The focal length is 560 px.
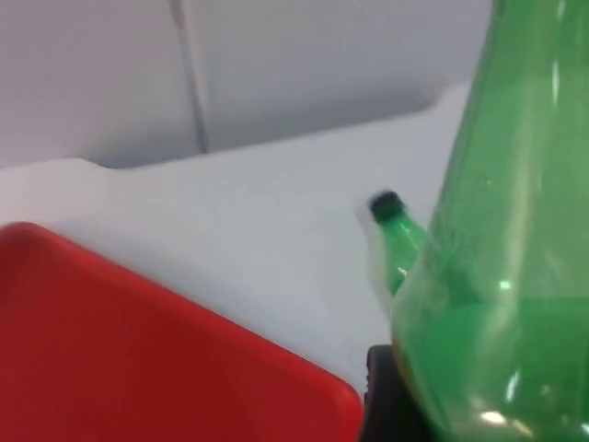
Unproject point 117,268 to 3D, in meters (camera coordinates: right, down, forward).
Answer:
(-0.153, 0.031, 0.478)

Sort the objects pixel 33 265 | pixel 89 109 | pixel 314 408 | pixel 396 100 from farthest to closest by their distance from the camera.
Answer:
1. pixel 396 100
2. pixel 89 109
3. pixel 33 265
4. pixel 314 408

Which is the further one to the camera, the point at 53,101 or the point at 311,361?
the point at 53,101

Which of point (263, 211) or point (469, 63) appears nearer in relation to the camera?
point (263, 211)

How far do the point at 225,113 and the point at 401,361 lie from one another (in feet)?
1.671

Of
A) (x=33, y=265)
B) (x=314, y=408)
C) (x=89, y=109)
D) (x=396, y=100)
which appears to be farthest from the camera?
(x=396, y=100)

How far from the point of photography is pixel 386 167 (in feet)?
1.850

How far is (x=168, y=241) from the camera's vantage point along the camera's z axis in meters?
0.507

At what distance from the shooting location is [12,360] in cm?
44.3

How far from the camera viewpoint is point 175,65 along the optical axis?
51.6cm

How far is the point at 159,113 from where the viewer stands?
557 millimetres

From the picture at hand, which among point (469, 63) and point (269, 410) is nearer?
point (269, 410)

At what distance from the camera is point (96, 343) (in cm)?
45.3

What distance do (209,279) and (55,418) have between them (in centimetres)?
15.6

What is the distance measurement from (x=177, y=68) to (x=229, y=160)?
0.321 feet

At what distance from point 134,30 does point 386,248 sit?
0.276m

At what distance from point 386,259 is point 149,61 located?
0.891ft

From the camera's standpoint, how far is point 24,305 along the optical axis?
46.7 cm

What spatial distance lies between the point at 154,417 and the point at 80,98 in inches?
11.40

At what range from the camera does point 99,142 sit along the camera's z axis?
56.5 centimetres

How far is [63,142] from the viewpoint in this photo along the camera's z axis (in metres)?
0.552

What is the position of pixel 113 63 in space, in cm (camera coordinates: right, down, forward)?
(-16.1, -14.6, 49.6)

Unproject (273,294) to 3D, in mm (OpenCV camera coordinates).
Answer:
(-21, 54, 485)
